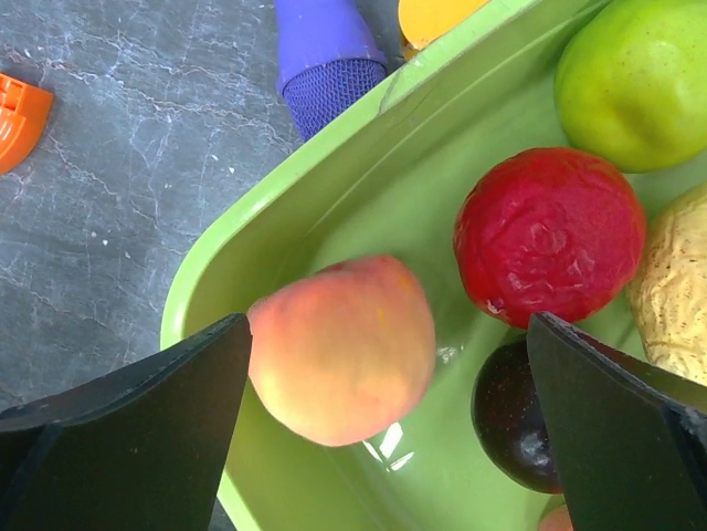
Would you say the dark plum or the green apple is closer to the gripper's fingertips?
The dark plum
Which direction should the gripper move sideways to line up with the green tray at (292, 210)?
Left
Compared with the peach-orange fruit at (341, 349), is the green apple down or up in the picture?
Up
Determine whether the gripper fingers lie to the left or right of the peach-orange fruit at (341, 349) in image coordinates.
Right
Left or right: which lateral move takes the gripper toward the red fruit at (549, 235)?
Right
